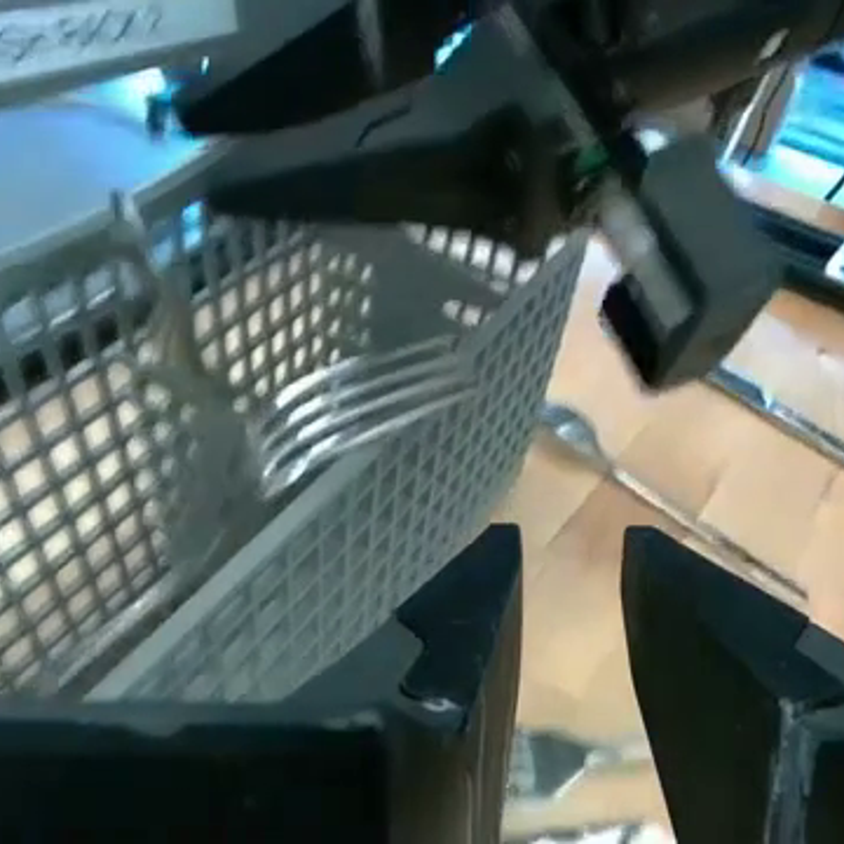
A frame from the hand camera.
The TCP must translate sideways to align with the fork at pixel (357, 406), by 4.1 cm to the left.
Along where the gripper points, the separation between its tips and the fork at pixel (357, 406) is 8.9 cm.
